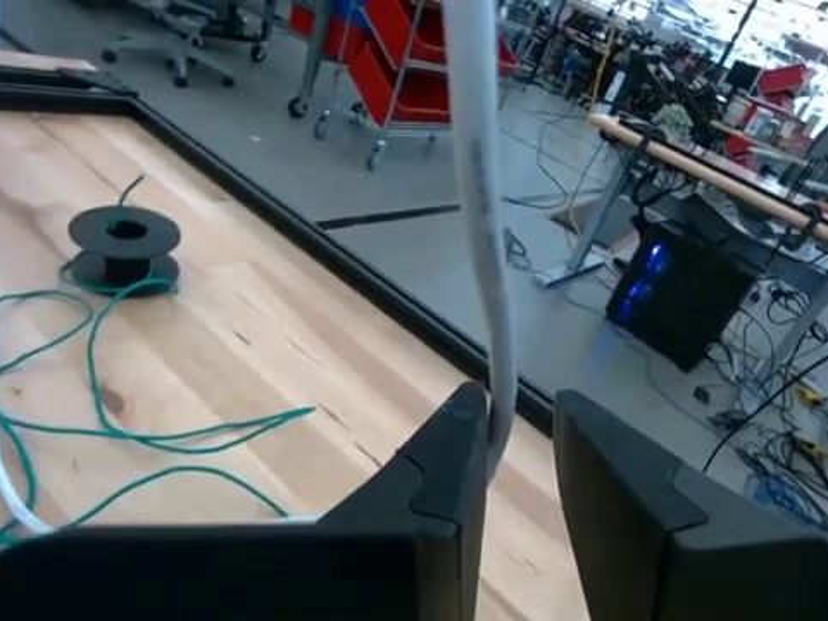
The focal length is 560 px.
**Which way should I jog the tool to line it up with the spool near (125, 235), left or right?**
Left

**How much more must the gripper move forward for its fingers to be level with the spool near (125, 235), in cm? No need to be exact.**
29cm

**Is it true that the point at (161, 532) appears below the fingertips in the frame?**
Yes

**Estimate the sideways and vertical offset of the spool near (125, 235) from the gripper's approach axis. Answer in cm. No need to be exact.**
Left by 26cm and down by 3cm

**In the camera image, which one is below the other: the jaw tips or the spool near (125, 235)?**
The jaw tips

